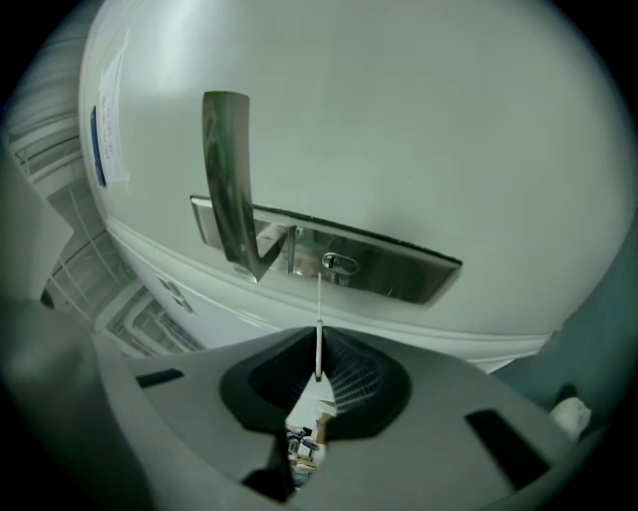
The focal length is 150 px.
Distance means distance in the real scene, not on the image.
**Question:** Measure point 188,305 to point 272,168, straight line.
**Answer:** From point 188,305 to point 272,168 it is 602 mm.

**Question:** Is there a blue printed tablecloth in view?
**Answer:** No

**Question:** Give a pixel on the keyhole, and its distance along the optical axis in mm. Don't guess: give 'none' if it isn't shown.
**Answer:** 340,262, 143 mm

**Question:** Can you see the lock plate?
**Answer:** Yes

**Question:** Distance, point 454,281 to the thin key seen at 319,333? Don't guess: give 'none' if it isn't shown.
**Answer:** The Euclidean distance from point 454,281 to the thin key seen at 319,333 measures 157 mm.

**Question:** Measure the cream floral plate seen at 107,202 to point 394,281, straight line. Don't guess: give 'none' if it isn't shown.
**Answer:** none

